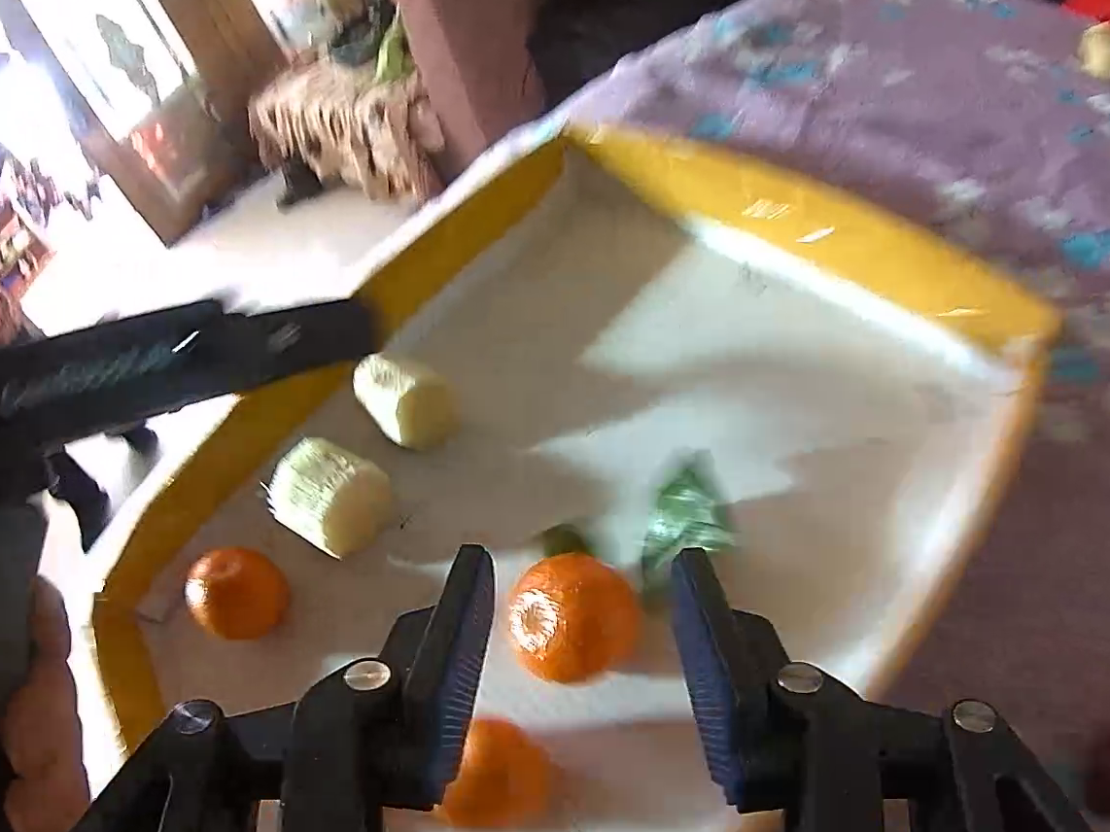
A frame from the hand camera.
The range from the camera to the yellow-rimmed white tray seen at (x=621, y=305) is 242 mm.
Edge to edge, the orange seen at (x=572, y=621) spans 34 mm.
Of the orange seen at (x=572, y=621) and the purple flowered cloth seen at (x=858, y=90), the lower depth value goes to the orange.
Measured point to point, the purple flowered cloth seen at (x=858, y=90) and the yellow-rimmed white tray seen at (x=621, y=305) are 221 mm apart.
